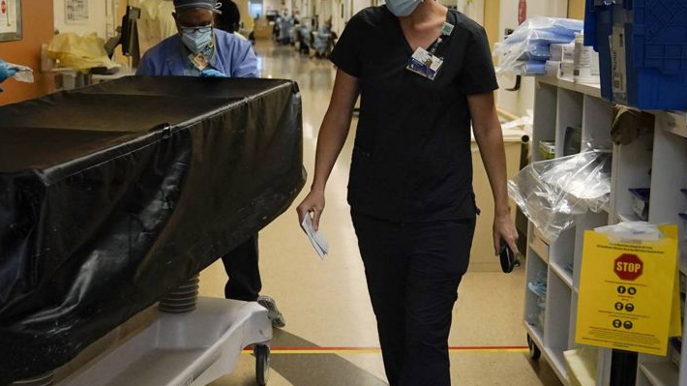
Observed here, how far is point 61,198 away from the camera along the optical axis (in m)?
1.90

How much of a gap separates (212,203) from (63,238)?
0.76 m

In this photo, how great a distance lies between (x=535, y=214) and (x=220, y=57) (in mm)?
1529

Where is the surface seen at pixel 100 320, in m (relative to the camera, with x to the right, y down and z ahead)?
(-0.51, 0.27, 2.00)

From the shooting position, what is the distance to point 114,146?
2130mm

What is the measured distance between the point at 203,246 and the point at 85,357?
121cm

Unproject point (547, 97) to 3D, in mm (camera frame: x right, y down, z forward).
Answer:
(802, -377, 3845)

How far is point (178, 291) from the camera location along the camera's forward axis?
328cm

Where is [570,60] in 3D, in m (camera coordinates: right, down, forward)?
(0.79, -0.46, 3.40)

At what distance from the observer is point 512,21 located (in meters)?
7.41

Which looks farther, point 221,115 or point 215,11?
point 215,11

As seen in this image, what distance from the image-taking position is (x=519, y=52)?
3.72 m

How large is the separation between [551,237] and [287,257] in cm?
276

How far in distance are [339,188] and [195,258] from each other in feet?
17.3

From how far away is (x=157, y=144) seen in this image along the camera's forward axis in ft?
7.60

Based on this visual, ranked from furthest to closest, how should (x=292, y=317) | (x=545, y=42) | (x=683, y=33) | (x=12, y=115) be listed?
1. (x=292, y=317)
2. (x=545, y=42)
3. (x=12, y=115)
4. (x=683, y=33)

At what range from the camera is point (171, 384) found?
276 cm

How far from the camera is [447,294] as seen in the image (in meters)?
2.50

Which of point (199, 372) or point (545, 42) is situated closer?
point (199, 372)

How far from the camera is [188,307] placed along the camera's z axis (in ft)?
10.8

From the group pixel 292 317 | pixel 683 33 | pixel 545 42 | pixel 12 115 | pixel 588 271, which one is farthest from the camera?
pixel 292 317

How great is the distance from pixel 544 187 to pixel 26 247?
1783mm

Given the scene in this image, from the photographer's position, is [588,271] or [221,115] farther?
[221,115]
